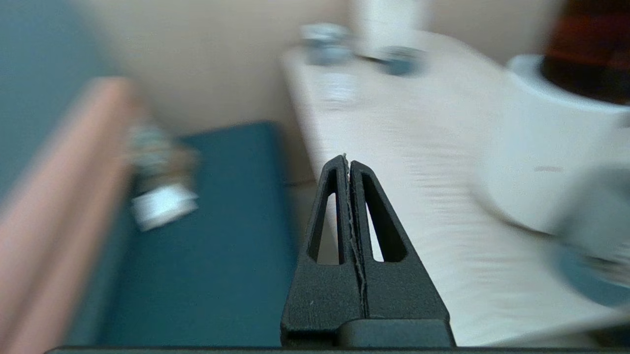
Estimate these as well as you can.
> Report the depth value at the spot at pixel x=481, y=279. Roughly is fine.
0.49m.
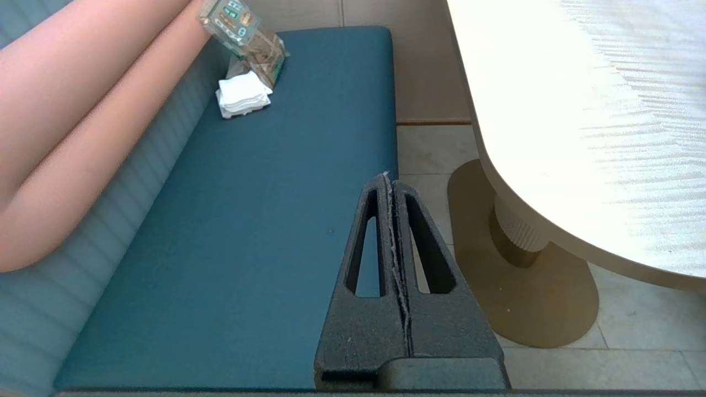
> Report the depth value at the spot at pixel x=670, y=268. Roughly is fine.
0.27m.
